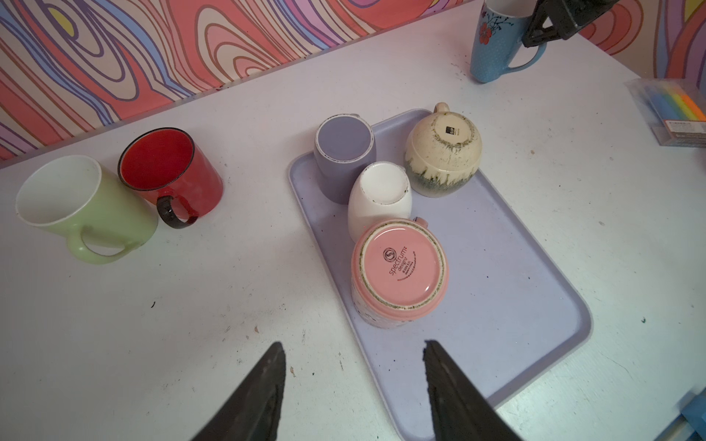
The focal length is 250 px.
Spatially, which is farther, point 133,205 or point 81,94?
point 81,94

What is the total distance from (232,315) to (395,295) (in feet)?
0.725

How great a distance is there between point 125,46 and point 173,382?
1.545ft

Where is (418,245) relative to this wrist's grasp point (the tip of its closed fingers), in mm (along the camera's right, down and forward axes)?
(58, -26, 129)

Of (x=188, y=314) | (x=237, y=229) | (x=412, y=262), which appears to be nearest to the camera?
(x=412, y=262)

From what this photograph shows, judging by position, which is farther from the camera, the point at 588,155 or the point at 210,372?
the point at 588,155

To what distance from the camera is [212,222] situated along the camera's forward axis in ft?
1.180

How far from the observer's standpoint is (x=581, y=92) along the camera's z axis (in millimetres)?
463

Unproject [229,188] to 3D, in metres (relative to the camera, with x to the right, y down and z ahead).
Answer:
(-0.195, -0.041, 0.382)

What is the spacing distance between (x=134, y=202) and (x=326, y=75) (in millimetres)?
371

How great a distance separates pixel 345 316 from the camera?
30.7 centimetres

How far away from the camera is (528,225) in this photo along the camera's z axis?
35.5cm

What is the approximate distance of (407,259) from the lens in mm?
219

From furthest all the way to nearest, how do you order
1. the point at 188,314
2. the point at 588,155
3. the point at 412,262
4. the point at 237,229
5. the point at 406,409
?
1. the point at 588,155
2. the point at 237,229
3. the point at 188,314
4. the point at 406,409
5. the point at 412,262

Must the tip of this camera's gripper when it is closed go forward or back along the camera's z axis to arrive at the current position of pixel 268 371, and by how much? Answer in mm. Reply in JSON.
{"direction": "back", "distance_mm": 17}

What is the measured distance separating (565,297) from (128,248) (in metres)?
0.563

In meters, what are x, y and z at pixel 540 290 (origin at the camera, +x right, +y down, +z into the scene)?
(0.237, 0.089, 0.317)

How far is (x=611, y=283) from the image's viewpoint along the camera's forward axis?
0.323 meters

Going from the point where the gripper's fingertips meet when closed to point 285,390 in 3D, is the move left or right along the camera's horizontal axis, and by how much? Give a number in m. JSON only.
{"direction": "left", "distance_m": 0.078}

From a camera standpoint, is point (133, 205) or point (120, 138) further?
point (120, 138)

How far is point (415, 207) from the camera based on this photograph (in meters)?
0.365

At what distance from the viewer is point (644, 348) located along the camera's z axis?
29.3 cm

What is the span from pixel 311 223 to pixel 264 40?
1.207ft

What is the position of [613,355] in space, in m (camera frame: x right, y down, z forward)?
(0.303, 0.153, 0.290)

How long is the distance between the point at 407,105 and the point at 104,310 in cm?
53.1

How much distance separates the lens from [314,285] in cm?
32.2

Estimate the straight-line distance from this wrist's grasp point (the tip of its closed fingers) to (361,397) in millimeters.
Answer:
226
